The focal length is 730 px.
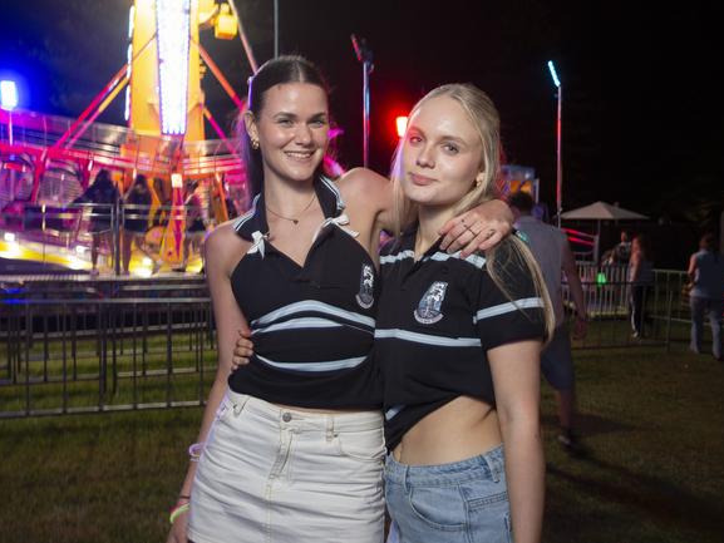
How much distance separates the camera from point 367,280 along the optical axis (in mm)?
2388

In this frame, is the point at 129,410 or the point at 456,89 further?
the point at 129,410

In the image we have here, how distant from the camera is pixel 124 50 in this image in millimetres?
35075

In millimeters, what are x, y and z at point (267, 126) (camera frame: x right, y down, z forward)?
(-334, -516, 2589)

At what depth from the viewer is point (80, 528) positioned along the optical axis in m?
4.94

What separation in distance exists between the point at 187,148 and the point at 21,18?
19.0m

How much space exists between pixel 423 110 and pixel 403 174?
21 cm

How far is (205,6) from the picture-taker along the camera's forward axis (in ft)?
76.9

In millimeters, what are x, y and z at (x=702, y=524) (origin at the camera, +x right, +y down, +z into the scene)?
(2414, 1800, 5252)

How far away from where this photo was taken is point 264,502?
229 cm

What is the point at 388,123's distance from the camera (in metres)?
44.4

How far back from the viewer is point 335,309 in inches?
91.8

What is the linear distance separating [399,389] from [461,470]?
0.91 feet

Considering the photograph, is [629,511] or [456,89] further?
[629,511]

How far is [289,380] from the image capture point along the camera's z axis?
2353mm

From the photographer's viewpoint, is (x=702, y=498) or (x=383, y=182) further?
(x=702, y=498)

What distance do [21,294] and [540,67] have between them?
36.6 metres

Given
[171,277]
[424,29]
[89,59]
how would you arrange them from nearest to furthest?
[171,277] < [89,59] < [424,29]

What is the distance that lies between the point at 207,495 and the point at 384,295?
0.90 meters

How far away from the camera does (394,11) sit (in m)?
43.5

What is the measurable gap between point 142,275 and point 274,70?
12.7m

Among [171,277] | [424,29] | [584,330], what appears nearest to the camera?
[584,330]

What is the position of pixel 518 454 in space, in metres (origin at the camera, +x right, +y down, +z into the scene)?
(0.41, 0.48, 1.91)
